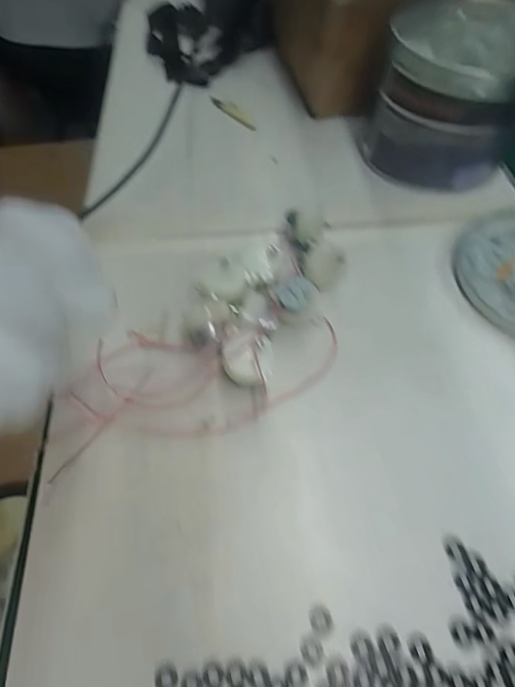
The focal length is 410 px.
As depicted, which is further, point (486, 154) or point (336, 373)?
point (486, 154)

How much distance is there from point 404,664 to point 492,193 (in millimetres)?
359

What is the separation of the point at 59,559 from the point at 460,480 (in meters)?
0.230

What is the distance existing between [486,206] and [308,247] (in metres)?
0.174

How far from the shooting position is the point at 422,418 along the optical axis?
267 millimetres

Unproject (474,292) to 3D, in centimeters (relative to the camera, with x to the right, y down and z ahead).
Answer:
(16.2, -4.0, 31.7)

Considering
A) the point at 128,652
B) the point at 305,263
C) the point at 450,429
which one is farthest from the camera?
the point at 305,263

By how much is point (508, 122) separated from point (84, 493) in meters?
0.397

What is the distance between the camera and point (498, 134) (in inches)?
13.00

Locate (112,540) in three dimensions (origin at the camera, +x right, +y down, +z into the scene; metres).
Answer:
(-0.081, 0.108, 0.224)

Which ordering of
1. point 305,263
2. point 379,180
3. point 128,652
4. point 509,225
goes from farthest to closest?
point 379,180, point 509,225, point 305,263, point 128,652

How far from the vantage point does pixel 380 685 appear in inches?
7.81

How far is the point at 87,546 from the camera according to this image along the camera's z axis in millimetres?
222

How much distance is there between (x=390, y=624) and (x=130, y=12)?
72.6 centimetres

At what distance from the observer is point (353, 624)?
20.8 centimetres

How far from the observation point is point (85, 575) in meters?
0.217

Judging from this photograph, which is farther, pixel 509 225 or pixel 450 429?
pixel 509 225

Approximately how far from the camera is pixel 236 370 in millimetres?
253

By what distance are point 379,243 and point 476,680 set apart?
0.903 feet

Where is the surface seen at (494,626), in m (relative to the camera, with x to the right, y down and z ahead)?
(0.114, 0.137, 0.212)

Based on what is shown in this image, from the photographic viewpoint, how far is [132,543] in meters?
0.223

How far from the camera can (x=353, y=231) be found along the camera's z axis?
13.61 inches
